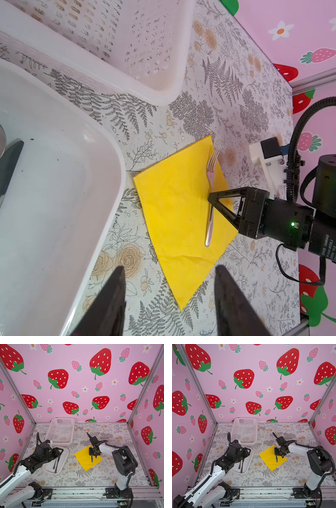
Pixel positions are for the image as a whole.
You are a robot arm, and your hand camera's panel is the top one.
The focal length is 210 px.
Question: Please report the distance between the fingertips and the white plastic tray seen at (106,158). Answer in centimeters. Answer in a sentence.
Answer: Measured from the fingertips, the white plastic tray seen at (106,158) is 15.4 cm away.

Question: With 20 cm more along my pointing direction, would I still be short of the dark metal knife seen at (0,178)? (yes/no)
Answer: No

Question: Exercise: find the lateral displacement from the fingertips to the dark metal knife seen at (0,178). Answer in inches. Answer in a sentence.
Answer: Taken left-right from the claw, the dark metal knife seen at (0,178) is located 6.1 in left.

